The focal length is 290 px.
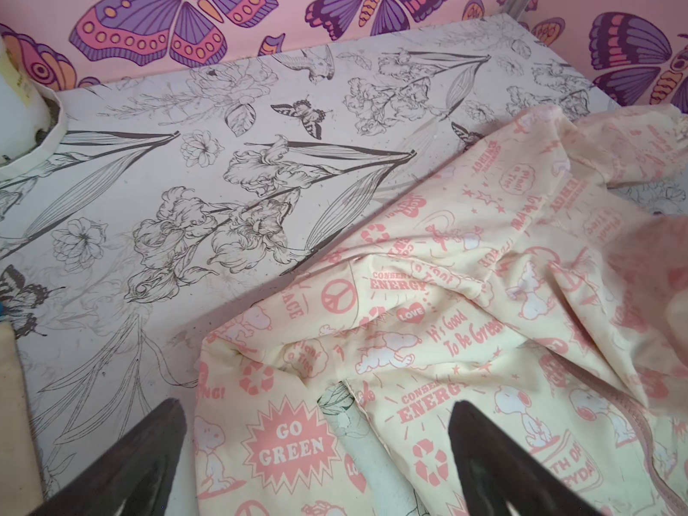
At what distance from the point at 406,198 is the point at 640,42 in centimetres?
62.4

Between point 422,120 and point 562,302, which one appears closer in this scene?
point 562,302

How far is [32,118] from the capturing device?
312 millimetres

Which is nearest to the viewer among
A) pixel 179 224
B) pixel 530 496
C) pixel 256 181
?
pixel 530 496

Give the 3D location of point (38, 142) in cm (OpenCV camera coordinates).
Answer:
(-38.3, -13.6, 32.6)

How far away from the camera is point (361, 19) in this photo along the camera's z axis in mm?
547

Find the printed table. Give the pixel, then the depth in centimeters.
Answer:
[189, 179], 35.0 centimeters

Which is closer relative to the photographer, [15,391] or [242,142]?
[15,391]

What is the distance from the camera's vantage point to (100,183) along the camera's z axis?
325 mm

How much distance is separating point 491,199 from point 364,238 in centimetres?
18.4

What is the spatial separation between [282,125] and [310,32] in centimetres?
22.6

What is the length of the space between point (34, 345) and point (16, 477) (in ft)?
0.324

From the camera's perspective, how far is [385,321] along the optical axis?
0.290 meters

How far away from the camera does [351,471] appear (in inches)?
9.07

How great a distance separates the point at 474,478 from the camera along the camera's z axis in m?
0.088

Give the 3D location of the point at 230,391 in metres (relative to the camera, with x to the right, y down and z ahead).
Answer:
(-0.089, 0.097, 0.220)

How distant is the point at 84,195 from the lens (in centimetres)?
31.5

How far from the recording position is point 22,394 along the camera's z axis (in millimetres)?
225
